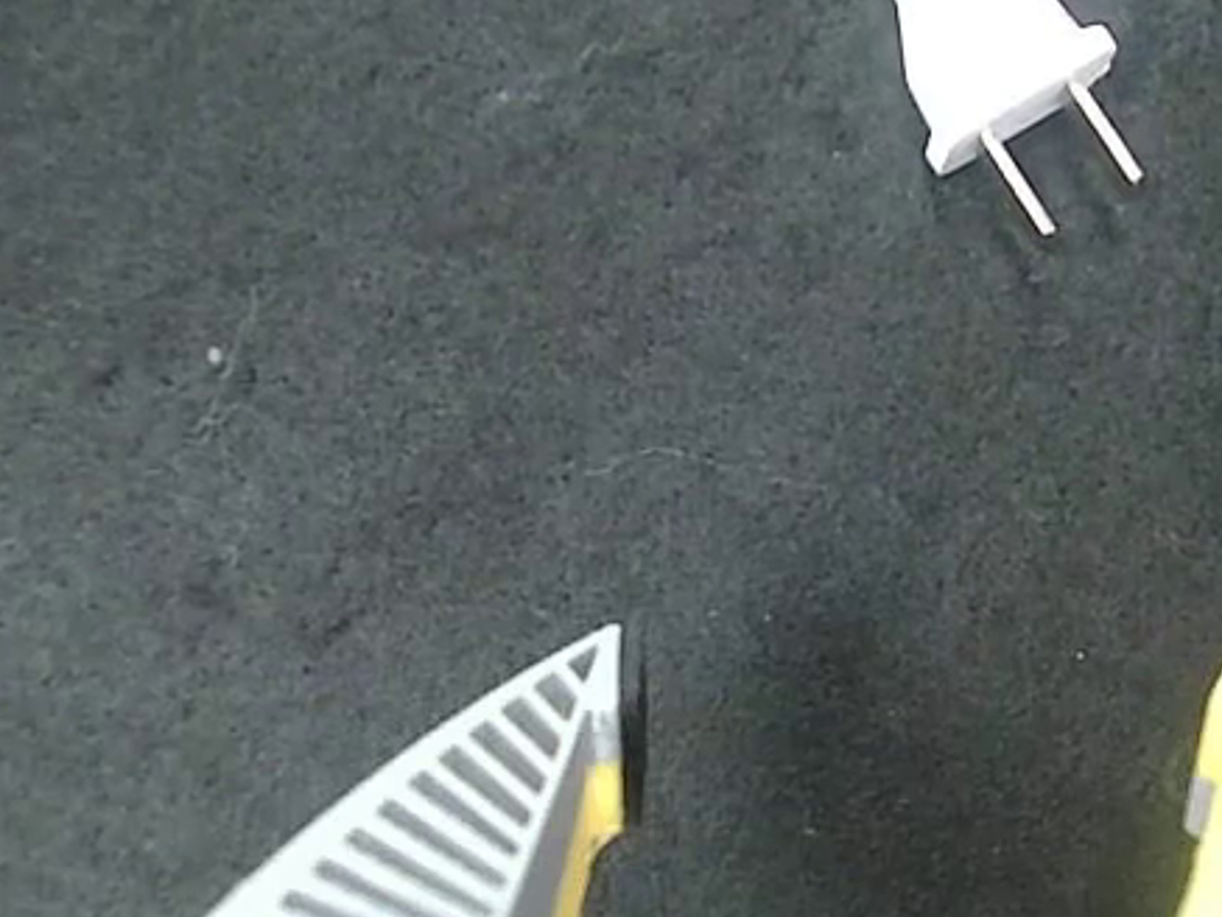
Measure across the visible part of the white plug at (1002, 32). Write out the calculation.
Actual span ≈ 2.0 cm
Edge pixels: (905, 64), (1070, 11)
Span in the image = √((1070 − 905)² + (64 − 11)²) = 173 px
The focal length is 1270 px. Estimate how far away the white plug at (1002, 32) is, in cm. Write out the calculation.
Depth = focal length × actual span / span in the image = 1270 × 2.0 / 173 = 14.7 cm
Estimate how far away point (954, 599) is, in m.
0.159
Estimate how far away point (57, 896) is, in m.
0.154
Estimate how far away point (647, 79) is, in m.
0.164
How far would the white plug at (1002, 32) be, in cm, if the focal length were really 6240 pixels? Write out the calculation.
Depth = focal length × actual span / span in the image = 6240 × 2.0 / 173 = 72.1 cm
